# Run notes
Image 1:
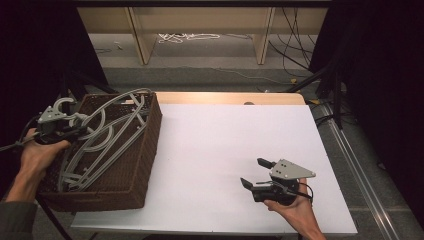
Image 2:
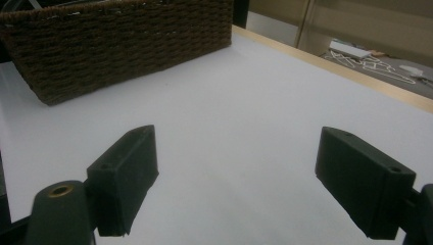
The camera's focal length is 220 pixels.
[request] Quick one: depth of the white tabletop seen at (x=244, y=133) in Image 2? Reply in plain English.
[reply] Approximately 28.8 cm.
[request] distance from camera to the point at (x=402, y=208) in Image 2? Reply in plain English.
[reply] Depth: 6.8 cm.
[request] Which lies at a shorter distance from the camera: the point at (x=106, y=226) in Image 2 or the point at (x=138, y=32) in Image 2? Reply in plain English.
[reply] Looks like the point at (x=106, y=226) in Image 2.
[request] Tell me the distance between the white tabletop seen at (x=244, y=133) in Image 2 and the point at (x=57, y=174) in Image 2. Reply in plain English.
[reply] Roughly 21.6 cm.
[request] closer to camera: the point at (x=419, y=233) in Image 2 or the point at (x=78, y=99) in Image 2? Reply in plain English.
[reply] The point at (x=419, y=233) in Image 2 is in front.
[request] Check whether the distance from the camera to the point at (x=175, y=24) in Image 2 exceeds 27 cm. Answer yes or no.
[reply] yes
